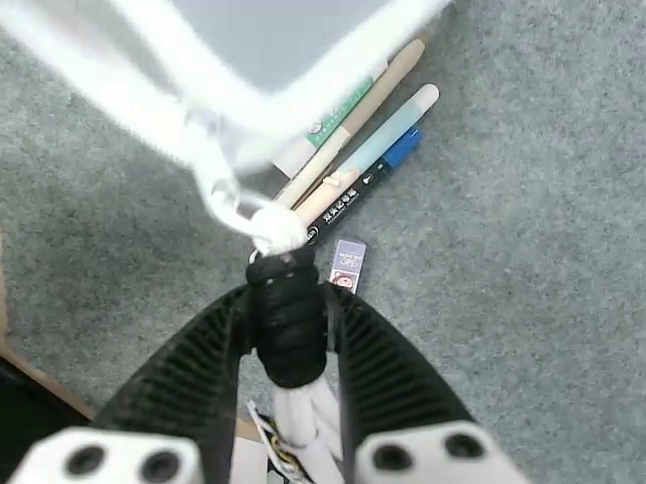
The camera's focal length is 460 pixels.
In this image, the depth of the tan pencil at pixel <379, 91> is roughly 24.7 cm.
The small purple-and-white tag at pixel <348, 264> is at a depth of 26.1 cm.
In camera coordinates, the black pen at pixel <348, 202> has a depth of 25.4 cm.
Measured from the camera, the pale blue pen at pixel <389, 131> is 24.9 cm away.
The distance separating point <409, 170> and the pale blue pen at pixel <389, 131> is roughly 2.5 cm.
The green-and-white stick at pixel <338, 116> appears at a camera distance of 24.6 cm.
